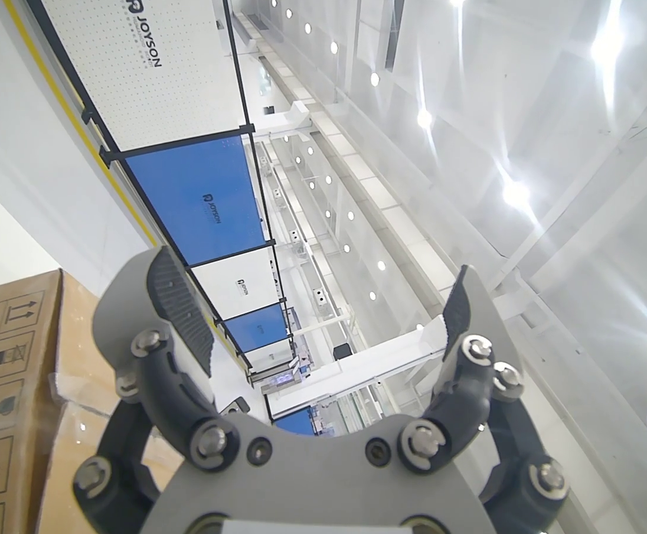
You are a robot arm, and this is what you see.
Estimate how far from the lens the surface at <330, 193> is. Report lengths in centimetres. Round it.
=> 1025 centimetres.
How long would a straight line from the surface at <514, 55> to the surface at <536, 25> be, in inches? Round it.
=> 23 inches.
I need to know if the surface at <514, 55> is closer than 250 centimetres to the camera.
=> No.
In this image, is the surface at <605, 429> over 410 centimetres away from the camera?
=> Yes.
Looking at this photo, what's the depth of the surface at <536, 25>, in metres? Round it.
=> 4.35 metres.
